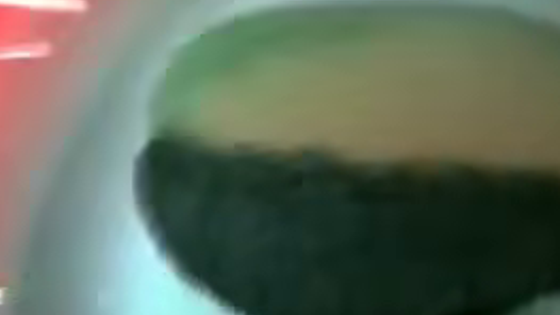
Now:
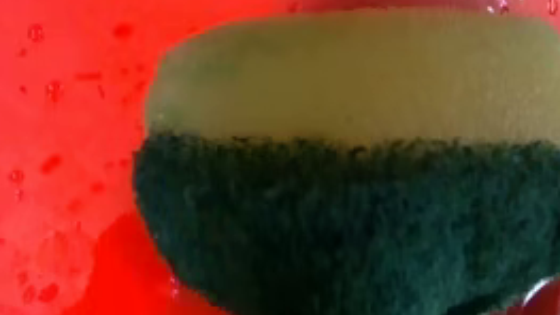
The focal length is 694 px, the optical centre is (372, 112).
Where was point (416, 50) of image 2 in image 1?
moved
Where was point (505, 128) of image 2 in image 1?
moved
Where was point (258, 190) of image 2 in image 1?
moved
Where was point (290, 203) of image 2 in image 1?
moved
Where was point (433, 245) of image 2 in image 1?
moved
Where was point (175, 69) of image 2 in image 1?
moved
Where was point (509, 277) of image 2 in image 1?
on the gripper
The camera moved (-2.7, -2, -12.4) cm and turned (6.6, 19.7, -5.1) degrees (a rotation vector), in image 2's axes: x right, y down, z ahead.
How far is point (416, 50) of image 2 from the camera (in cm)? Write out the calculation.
Same point in image 1: it moved, so can't triangulate
Depth by eye ≈ 7.6 cm
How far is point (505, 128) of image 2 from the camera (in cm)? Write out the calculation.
Same point in image 1: it moved, so can't triangulate
Depth by eye ≈ 7.1 cm
